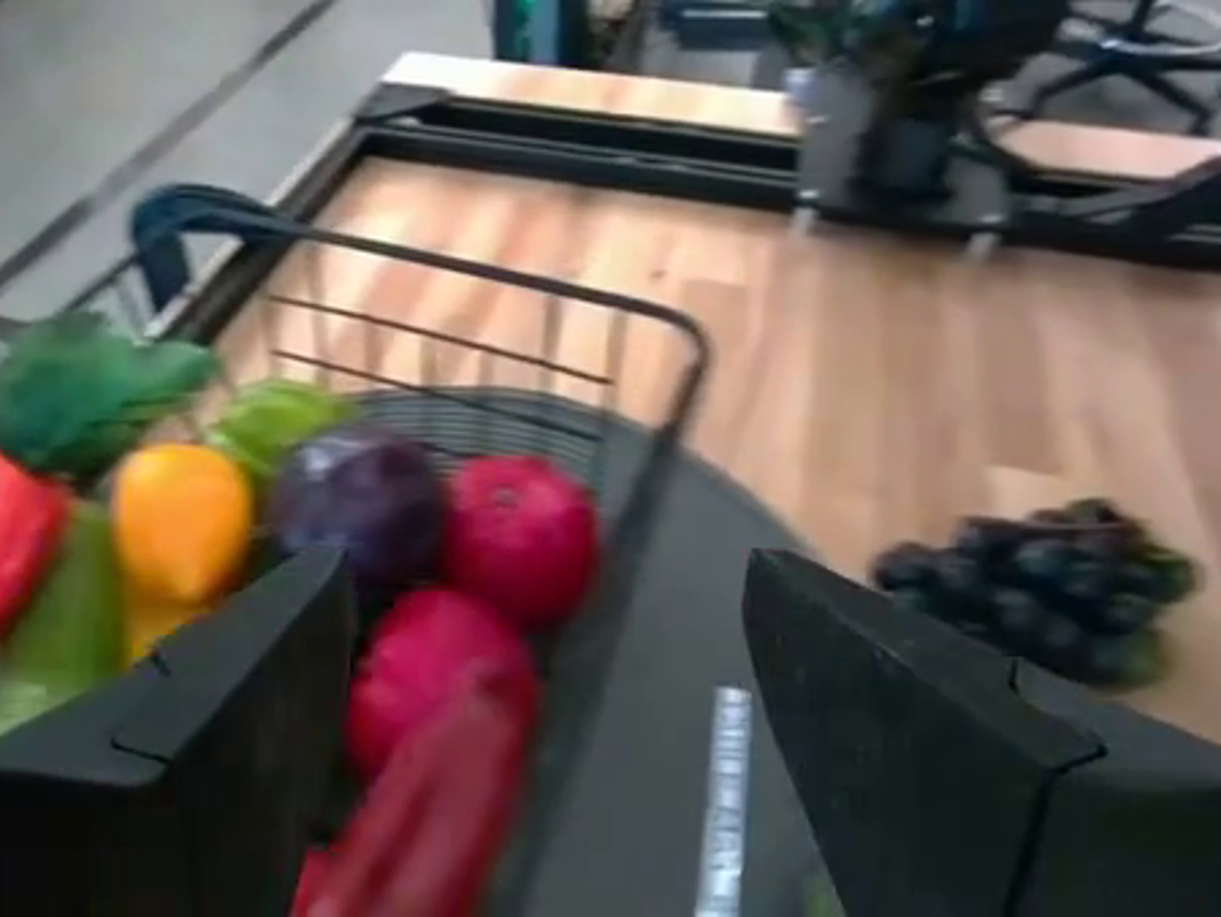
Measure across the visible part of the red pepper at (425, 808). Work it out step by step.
Physical span ≈ 3.7 cm
Endpoints: (378, 779), (496, 851)
Span in the image = √((496 − 378)² + (851 − 779)²) = 138 px
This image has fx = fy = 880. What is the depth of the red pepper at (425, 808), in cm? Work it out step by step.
Depth = focal length × physical span / span in the image = 880 × 3.7 / 138 = 23.6 cm
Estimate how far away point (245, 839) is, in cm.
6.8
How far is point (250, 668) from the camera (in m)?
0.071
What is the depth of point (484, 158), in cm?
61.6
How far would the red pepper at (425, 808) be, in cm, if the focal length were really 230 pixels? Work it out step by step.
Depth = focal length × physical span / span in the image = 230 × 3.7 / 138 = 6.2 cm
